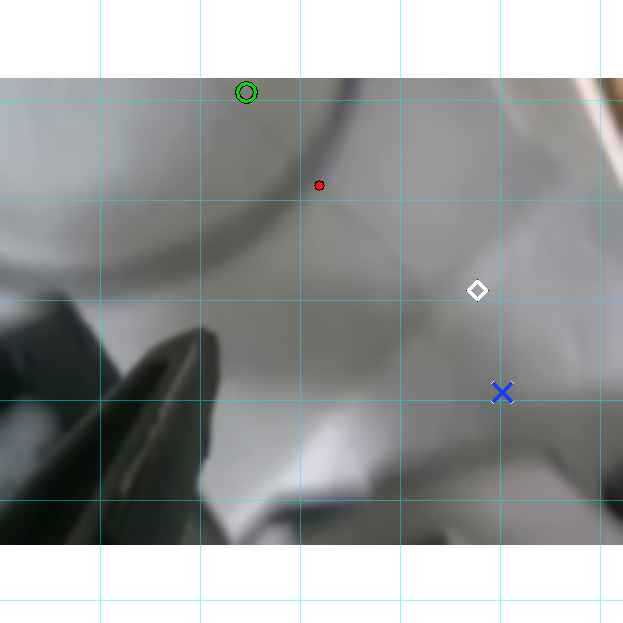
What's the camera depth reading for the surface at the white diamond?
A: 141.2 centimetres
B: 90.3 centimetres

B

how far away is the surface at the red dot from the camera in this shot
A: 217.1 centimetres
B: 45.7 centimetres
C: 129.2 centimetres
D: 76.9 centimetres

D

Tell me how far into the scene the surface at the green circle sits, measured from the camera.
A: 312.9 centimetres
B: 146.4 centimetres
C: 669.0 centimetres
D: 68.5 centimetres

D

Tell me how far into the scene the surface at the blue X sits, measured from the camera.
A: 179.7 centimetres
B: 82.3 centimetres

B

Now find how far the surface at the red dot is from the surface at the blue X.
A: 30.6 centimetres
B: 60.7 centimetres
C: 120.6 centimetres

A

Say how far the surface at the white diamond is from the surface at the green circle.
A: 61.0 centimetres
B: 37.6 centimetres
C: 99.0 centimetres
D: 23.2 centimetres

B

